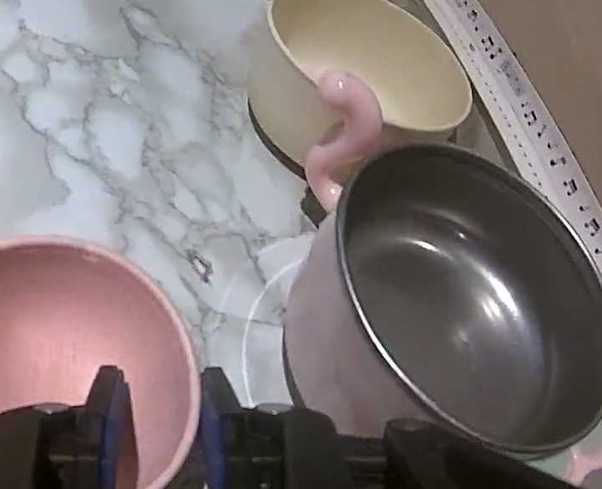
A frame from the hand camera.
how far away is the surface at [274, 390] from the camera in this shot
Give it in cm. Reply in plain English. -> The z-distance from the camera to the surface at [274, 390] is 23.5 centimetres.
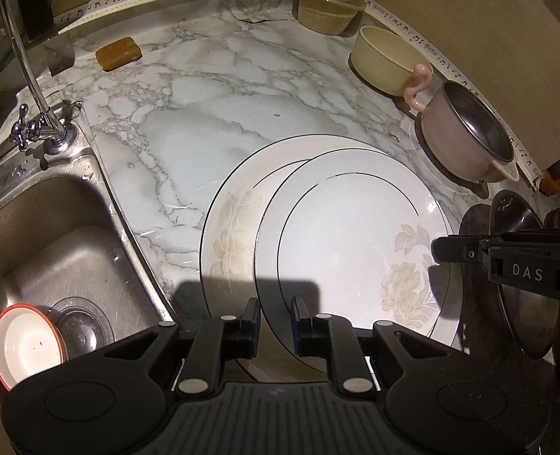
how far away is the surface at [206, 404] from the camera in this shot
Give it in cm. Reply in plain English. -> The z-distance from the camera to the surface at [206, 404] is 5.1 centimetres.
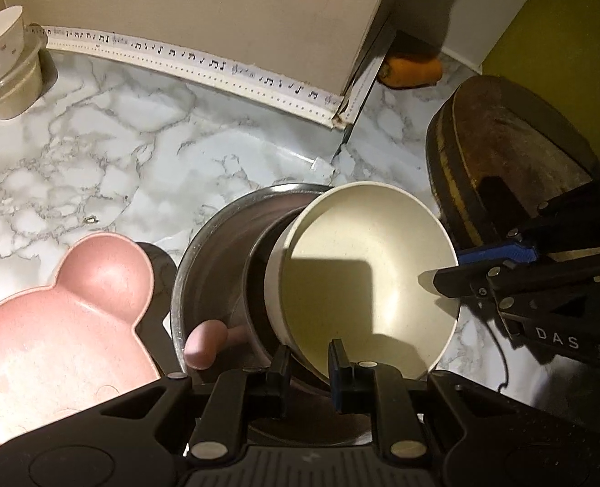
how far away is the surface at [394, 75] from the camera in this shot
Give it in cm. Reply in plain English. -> The z-distance from the camera to the surface at [394, 75] is 38.0 centimetres.
